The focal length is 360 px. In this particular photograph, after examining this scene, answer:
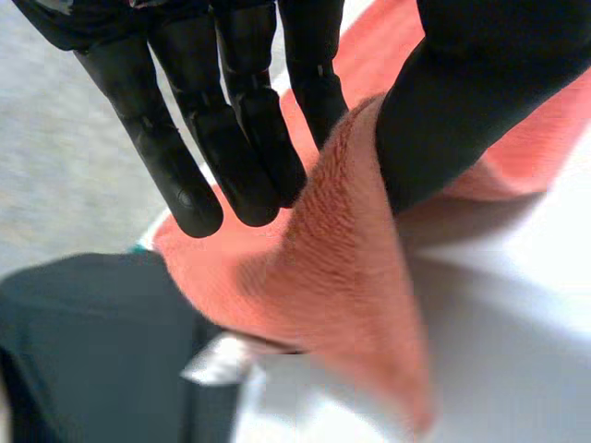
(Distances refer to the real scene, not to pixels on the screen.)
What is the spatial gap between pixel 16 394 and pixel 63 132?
475mm

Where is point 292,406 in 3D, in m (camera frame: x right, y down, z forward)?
(-0.002, 0.085, 0.169)

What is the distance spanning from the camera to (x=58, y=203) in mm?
570

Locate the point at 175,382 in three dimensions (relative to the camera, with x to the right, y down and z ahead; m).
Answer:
(-0.062, 0.082, 0.186)

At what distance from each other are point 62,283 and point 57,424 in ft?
0.27

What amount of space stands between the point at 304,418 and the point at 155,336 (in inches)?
3.68

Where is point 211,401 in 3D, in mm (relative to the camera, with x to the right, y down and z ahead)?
(-43, 90, 183)

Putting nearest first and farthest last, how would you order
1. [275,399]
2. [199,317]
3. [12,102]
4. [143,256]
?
[275,399]
[199,317]
[143,256]
[12,102]

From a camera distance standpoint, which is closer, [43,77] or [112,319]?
[112,319]

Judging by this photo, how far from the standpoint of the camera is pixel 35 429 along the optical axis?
0.658 ft

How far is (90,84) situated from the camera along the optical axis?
0.57m

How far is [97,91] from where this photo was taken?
0.57 meters

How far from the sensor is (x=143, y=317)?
20.8cm

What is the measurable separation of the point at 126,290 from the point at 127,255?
65 mm

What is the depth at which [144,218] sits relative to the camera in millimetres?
636

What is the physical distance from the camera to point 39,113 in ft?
1.78

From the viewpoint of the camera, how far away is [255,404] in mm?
181

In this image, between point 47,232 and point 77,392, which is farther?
point 47,232

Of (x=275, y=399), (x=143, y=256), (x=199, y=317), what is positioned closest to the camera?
(x=275, y=399)

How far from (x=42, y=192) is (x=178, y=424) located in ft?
1.74

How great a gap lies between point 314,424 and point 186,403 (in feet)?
0.22

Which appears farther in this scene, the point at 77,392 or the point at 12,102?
the point at 12,102

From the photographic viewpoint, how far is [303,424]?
0.528 feet
